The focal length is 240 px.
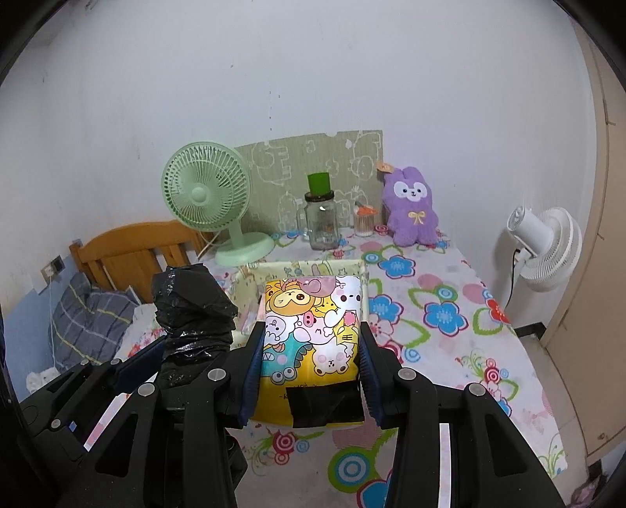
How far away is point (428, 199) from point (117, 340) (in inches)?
44.20

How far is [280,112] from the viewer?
1.796 ft

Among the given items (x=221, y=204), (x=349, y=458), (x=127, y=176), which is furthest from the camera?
(x=127, y=176)

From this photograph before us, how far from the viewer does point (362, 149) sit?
1.934 ft

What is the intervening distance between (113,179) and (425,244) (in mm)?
1089

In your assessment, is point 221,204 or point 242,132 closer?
point 221,204

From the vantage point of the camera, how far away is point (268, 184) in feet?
2.175

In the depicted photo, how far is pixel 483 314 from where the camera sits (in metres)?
0.332

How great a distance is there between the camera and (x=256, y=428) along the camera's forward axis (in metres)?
0.241

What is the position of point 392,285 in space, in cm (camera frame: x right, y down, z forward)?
(15.6, 3.4, 44.5)

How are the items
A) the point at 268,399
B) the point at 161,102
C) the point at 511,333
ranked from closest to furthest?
the point at 268,399, the point at 511,333, the point at 161,102

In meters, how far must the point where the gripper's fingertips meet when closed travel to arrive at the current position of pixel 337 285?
0.033

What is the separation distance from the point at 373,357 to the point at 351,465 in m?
0.205

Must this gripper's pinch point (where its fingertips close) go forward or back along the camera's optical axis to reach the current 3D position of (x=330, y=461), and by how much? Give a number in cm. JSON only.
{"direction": "forward", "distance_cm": 6.8}

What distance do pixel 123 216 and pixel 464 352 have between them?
1114 mm

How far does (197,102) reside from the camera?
52.4cm

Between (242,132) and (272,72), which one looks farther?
(242,132)

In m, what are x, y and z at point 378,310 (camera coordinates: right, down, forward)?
(0.114, 0.073, 0.392)

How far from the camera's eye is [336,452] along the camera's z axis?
206mm

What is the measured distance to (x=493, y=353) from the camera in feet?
0.868

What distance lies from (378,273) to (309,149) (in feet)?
1.255

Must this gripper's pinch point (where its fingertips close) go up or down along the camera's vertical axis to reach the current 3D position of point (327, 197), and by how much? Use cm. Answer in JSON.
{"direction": "up", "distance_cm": 19.6}

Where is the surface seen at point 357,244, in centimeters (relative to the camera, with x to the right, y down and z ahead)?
(11.8, -5.8, 59.8)

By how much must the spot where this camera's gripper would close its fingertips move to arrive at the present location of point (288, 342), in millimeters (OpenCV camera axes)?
(-11, -4, -28)

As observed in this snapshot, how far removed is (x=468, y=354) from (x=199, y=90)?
0.877m

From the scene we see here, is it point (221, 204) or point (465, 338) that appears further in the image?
point (221, 204)

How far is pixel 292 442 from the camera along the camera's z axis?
0.732 ft
